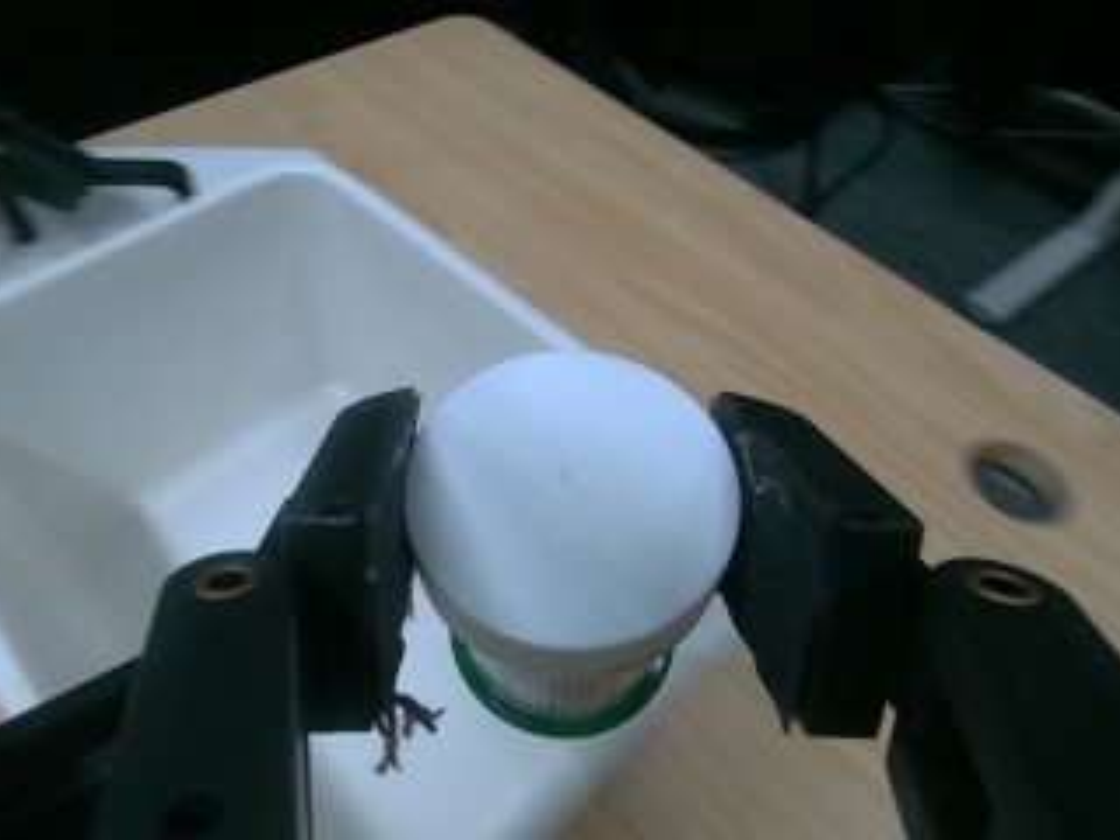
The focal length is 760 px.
open gripper how much for the round white plastic cap? Tell me briefly. Somewhere near 3.8 cm.
